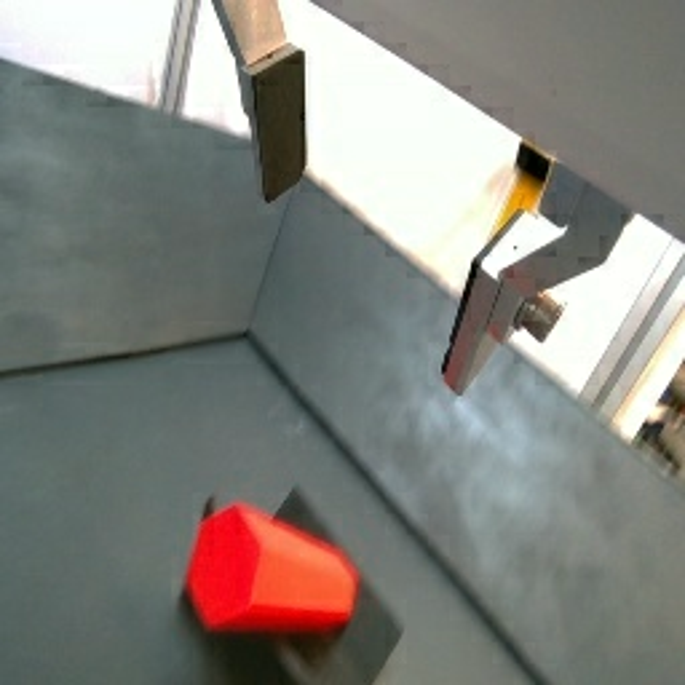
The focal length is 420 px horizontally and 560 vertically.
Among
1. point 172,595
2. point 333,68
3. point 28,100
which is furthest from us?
point 333,68

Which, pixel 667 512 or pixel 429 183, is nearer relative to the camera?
pixel 667 512

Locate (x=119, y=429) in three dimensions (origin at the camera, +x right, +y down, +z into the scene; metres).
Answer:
(-0.189, 0.055, 0.365)

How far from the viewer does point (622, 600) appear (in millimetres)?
381

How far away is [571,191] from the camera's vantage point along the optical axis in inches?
3.49

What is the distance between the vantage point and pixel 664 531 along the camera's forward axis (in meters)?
0.397

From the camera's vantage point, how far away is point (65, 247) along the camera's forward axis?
387mm

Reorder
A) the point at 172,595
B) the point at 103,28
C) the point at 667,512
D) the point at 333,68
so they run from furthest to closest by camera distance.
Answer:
the point at 103,28 > the point at 333,68 > the point at 667,512 > the point at 172,595

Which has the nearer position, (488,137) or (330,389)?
(330,389)

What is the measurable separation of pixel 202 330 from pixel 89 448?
0.589ft

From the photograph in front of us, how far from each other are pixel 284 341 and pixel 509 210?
0.315 metres

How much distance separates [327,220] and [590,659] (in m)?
0.476

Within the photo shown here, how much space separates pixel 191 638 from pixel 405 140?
55.3 cm

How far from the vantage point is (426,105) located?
0.604 meters

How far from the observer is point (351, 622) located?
311 mm

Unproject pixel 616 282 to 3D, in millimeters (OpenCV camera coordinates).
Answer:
(344, -58, 505)

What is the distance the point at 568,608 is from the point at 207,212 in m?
0.499

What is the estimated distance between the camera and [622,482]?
1.370 feet

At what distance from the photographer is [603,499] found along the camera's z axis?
414mm

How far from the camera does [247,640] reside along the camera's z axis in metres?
0.247

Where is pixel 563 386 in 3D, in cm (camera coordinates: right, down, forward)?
(25.6, 3.5, 46.6)

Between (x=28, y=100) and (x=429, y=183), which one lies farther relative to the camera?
(x=429, y=183)

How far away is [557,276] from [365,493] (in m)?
0.376
